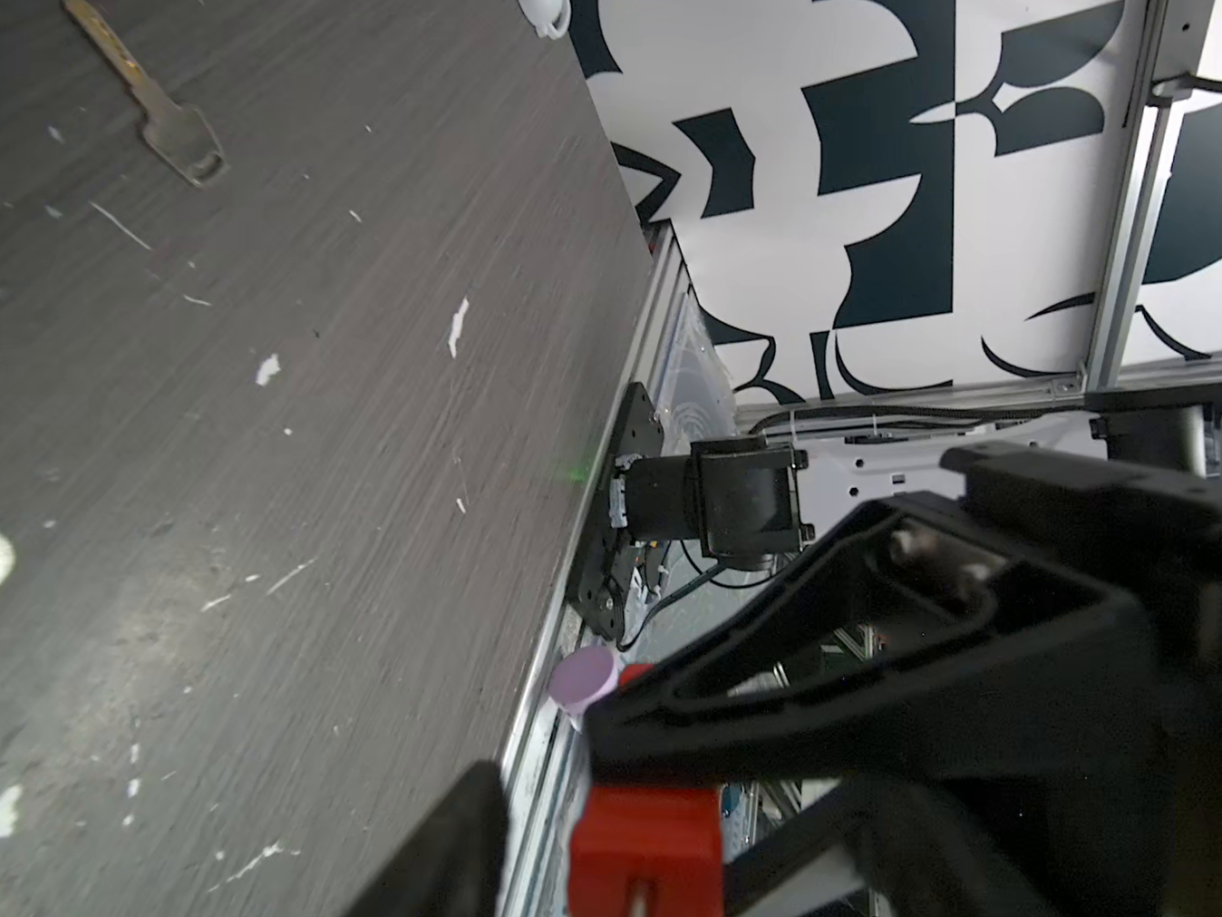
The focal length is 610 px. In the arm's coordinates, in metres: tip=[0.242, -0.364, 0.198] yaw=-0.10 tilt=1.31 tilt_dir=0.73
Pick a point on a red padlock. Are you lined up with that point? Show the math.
Red padlock: at (642, 863)
Going straight down, the gripper lands at: (9, 756)
Gap right in the picture ≈ -0.016 m (as if seen from straight overhead; perspective puts the point's pixel right of the landing spot)
Gap up in the picture ≈ -0.004 m
Picture right, in the arm's axes = (cos(yaw), sin(yaw)) = (cos(-0.10), sin(-0.10)) = (0.995, -0.100)
Picture up, in the arm's axes = (-sin(yaw), cos(yaw)) = (0.100, 0.995)
Move = gap right · picture right + gap up · picture up = -0.016 · (0.995, -0.100) + (-0.004) · (0.100, 0.995) = (-0.016, -0.002) m
New position = tip + move = (0.242, -0.364) + (-0.016, -0.002) = (0.226, -0.366) m
Distance to move = √((-0.016)² + (-0.002)²) = 0.016 m
Lined up (within 0.02 m)? 0.016 < 0.02, so yes
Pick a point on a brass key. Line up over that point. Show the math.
Brass key: at (145, 91)
Going straight down, the gripper lands at: (9, 756)
Gap right in the picture ≈ -0.020 m (as if seen from straight overhead; perspective puts the point's pixel right of the landing spot)
Gap up in the picture ≈ 0.183 m
Picture right, in the arm's axes = (cos(yaw), sin(yaw)) = (cos(-0.10), sin(-0.10)) = (0.995, -0.100)
Picture up, in the arm's axes = (-sin(yaw), cos(yaw)) = (0.100, 0.995)
Move = gap right · picture right + gap up · picture up = -0.020 · (0.995, -0.100) + 0.183 · (0.100, 0.995) = (-0.002, 0.184) m
New position = tip + move = (0.242, -0.364) + (-0.002, 0.184) = (0.240, -0.180) m
Distance to move = √((-0.002)² + 0.184²) = 0.184 m
Lined up to begin with (within 0.02 m)? 0.184 ≥ 0.02, so no
